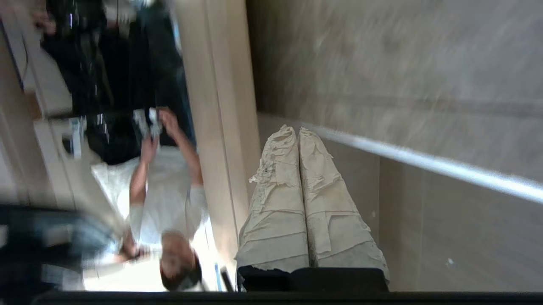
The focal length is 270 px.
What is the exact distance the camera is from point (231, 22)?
54.0 centimetres

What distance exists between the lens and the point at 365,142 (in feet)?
1.18

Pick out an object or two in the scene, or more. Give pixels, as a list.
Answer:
- person (161, 199)

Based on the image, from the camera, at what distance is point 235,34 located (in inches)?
21.45
